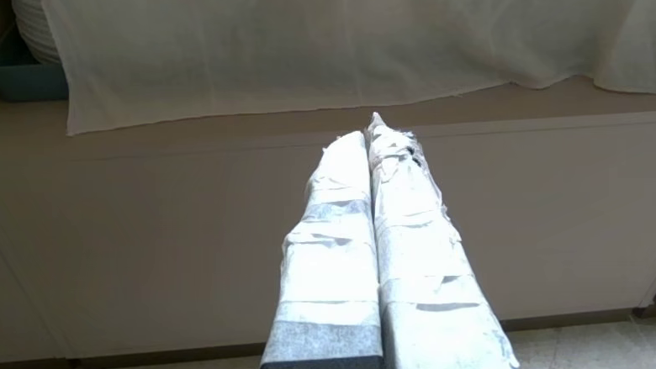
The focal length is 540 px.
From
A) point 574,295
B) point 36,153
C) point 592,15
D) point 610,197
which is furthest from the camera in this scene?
point 574,295

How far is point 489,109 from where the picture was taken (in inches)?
21.19

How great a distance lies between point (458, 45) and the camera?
54.2cm

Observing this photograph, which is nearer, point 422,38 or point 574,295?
point 422,38

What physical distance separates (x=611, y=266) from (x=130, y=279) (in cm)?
59.7

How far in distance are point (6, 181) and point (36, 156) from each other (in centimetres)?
4.7

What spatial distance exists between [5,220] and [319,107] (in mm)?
341

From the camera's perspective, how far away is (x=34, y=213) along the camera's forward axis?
0.54 meters

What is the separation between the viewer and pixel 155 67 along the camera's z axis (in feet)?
1.73

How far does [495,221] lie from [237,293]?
318 millimetres

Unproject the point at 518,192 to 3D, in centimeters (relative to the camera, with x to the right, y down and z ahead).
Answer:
(20.7, 0.9, 59.1)

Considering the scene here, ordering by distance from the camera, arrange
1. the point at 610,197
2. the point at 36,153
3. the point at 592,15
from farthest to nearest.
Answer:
1. the point at 610,197
2. the point at 592,15
3. the point at 36,153

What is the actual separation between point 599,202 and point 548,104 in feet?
0.49

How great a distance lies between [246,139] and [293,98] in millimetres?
67

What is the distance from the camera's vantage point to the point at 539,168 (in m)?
0.57

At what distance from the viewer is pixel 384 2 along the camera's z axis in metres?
0.51

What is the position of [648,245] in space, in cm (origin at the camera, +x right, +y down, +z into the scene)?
(39.9, 7.6, 67.5)

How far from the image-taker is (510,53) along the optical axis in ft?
1.80

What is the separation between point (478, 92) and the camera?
21.91 inches

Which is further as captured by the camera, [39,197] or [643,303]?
[643,303]

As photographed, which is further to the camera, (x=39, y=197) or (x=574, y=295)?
(x=574, y=295)

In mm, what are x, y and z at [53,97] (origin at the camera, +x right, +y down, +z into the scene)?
(-284, -90, 549)

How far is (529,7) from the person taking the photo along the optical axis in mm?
535
